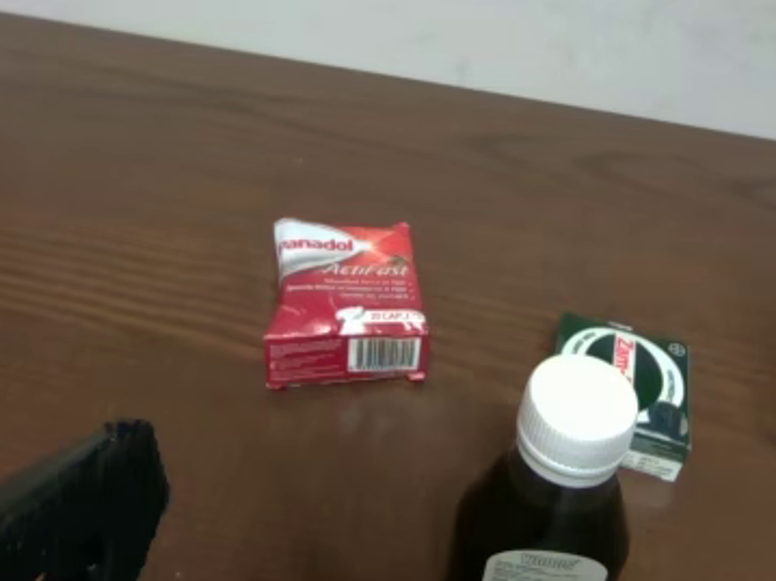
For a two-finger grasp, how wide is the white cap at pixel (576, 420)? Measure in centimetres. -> 2.8
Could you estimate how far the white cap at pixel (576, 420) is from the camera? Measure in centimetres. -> 17.5
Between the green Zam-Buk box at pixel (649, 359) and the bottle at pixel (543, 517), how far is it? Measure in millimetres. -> 145
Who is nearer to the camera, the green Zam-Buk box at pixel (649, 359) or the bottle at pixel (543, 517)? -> bottle
